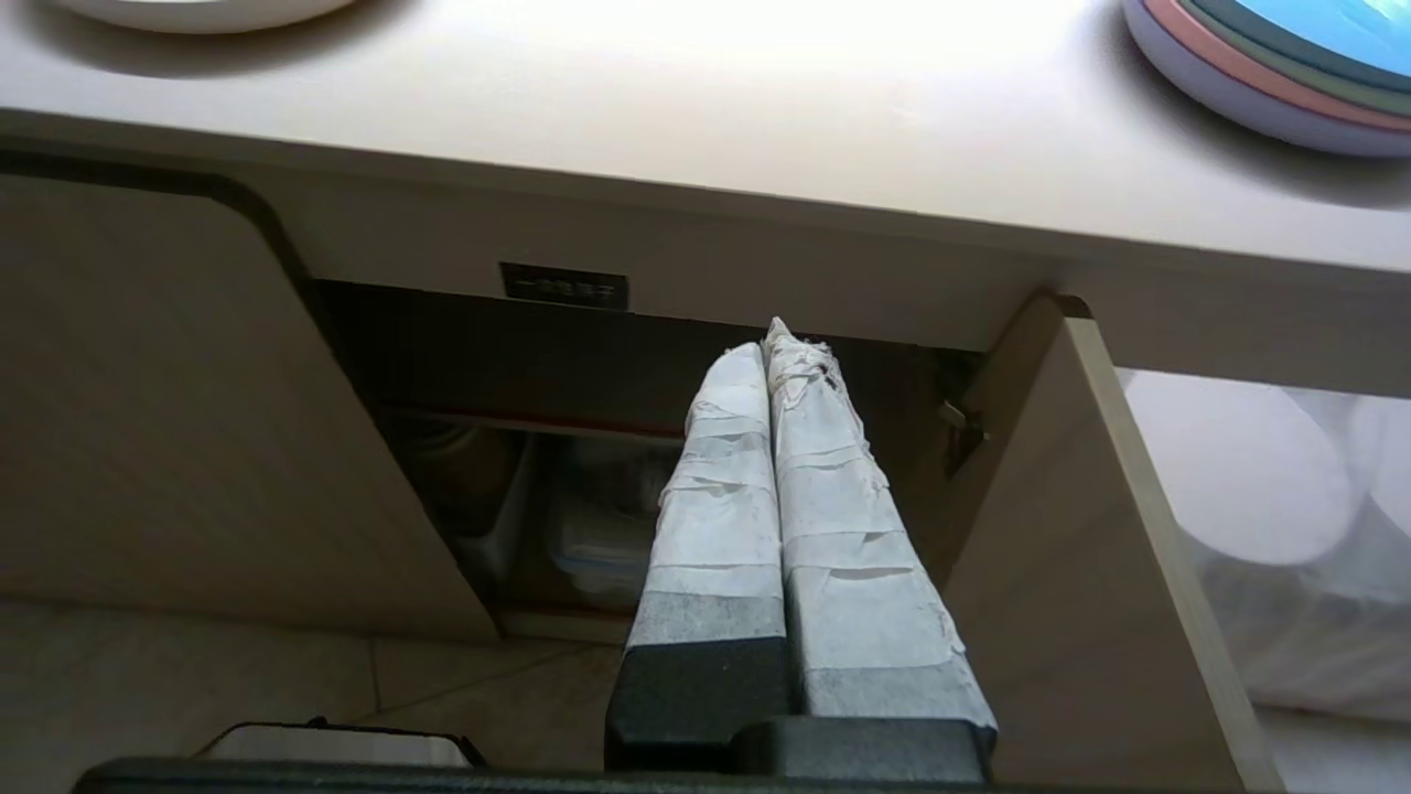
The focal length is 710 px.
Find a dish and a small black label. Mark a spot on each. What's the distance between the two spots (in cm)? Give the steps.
Dish: pixel (1247, 106), depth ≈ 34.3 cm
Small black label: pixel (551, 285), depth ≈ 38.2 cm
Gap across the image ≈ 36.2 cm
Depth gap = 38.2 - 34.3 = 3.9 cm
Total distance = √(gap across the image² + depth gap²) = √(36.2² + 3.9²) = 36.4 cm
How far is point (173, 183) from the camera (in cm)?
32.4
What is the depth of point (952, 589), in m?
0.460
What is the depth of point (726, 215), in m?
0.317
